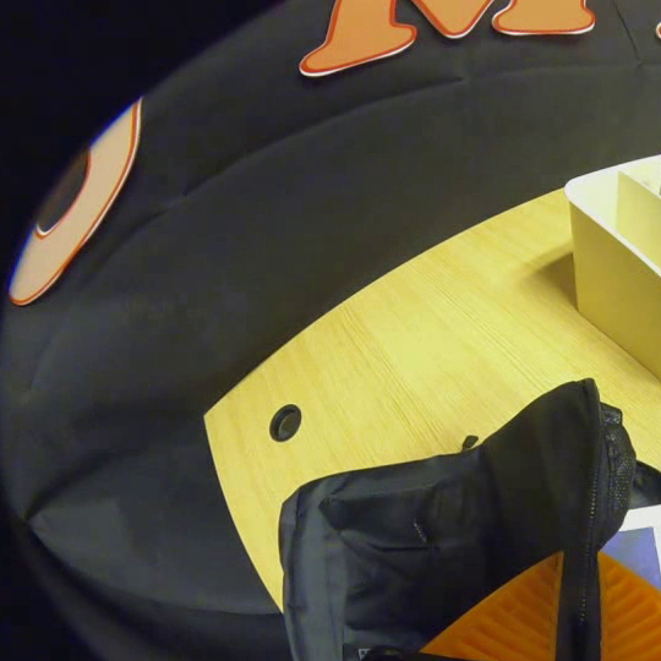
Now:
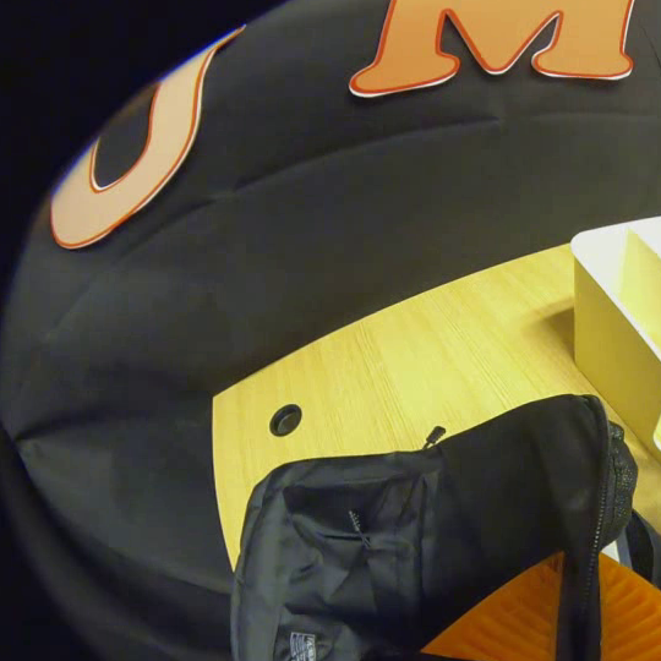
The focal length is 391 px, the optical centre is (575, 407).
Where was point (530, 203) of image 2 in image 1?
[501, 158]
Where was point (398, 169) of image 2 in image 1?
[361, 140]
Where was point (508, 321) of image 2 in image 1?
[499, 279]
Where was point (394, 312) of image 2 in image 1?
[377, 289]
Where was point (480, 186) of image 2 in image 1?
[449, 147]
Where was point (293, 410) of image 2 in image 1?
[290, 411]
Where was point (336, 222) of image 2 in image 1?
[302, 204]
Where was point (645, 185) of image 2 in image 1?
[614, 129]
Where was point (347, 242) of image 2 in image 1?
[317, 224]
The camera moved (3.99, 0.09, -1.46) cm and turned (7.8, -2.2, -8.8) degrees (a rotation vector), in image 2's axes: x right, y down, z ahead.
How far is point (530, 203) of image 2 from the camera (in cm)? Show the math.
Match in image 1: (501, 158)
Lens distortion: too large to triangulate
Depth ≈ 53.0 cm
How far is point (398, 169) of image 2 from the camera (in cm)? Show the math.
Match in image 1: (361, 140)
Lens distortion: too large to triangulate
Depth ≈ 35.7 cm
